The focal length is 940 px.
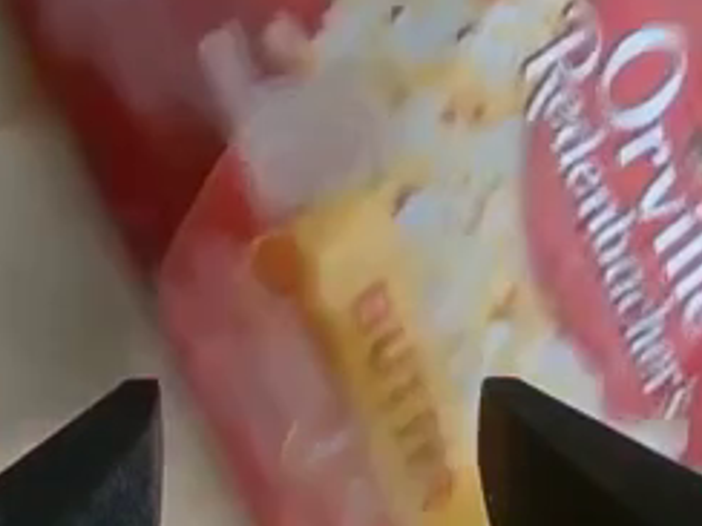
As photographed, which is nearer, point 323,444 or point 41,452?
point 41,452

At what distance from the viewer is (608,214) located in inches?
5.34

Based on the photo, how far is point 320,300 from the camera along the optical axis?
0.108m

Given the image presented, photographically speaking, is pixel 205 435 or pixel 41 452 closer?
pixel 41 452

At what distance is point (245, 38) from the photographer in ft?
0.313

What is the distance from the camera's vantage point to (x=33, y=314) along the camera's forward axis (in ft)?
0.329

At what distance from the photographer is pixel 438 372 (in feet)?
0.400

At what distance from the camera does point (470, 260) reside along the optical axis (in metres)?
0.121

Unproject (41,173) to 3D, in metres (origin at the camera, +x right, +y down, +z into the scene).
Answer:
(-0.034, -0.010, 0.097)

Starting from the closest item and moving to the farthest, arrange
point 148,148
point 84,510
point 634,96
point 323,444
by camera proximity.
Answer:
1. point 84,510
2. point 148,148
3. point 323,444
4. point 634,96

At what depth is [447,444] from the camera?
125mm

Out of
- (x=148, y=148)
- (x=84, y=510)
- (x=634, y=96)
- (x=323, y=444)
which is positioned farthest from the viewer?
(x=634, y=96)

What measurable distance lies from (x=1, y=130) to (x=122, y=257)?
0.067 feet

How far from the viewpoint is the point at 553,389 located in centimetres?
13.6

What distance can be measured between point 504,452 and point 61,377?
5.0cm

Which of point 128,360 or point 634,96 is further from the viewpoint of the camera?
point 634,96

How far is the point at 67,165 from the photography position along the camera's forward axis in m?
0.099

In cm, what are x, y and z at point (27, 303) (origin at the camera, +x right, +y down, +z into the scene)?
(-3.6, 0.4, 10.0)

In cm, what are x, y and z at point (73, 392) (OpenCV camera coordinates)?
(-3.2, 1.5, 10.6)

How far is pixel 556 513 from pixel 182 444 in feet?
0.161

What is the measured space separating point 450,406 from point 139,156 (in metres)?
0.055

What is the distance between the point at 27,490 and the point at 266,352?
0.038m

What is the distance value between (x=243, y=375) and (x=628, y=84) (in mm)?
69
